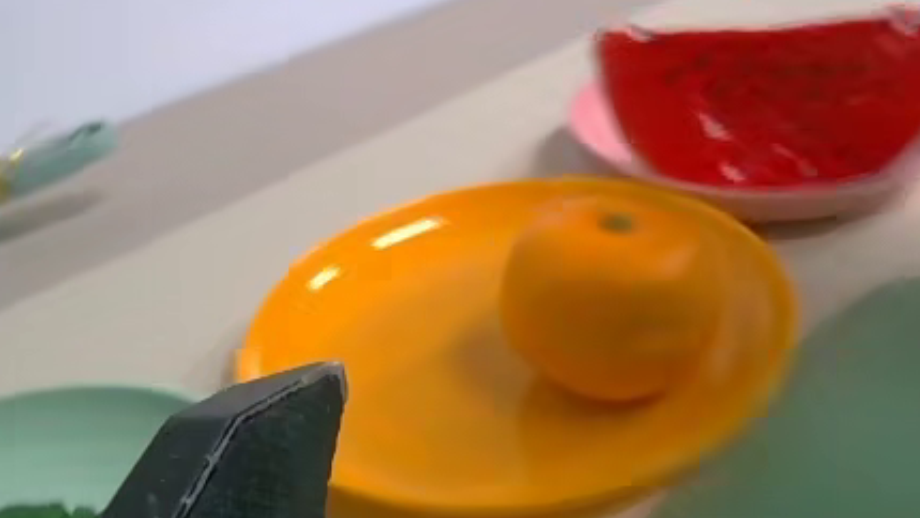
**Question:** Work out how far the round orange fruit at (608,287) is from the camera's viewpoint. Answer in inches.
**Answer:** 10.5 inches

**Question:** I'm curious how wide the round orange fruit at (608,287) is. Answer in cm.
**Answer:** 7.2 centimetres

